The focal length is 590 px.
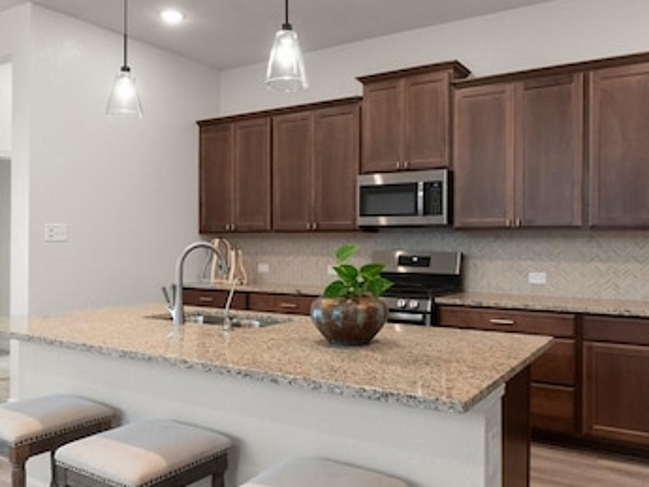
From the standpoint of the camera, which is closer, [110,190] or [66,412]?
[66,412]

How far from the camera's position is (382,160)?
172 inches

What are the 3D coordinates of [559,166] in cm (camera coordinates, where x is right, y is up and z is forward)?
(150, 49, 369)

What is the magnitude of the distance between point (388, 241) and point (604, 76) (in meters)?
1.95

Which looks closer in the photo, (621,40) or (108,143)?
(621,40)

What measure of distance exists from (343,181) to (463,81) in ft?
3.94

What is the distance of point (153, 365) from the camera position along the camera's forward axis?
2.35 m

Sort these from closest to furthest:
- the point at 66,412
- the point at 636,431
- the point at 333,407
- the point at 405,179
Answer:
the point at 333,407 < the point at 66,412 < the point at 636,431 < the point at 405,179

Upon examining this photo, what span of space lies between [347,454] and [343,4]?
3298 millimetres

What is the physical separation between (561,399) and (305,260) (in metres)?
2.52

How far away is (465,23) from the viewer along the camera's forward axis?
4.39 meters

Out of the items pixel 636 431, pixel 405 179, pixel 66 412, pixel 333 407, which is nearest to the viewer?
pixel 333 407

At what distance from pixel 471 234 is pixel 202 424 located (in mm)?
2740

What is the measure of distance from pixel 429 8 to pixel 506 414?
3200mm

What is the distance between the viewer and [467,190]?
4.01 m

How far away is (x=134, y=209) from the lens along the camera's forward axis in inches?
194

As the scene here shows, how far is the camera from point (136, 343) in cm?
211

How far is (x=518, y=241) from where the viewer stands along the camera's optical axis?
415 centimetres

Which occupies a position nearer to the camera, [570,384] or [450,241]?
[570,384]

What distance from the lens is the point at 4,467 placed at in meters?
3.32

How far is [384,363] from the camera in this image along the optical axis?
1.76 metres

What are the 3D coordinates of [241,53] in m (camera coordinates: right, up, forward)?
(-0.73, 1.68, 5.27)

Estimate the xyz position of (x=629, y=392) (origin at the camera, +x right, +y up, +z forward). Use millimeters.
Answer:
(1711, -833, 3233)
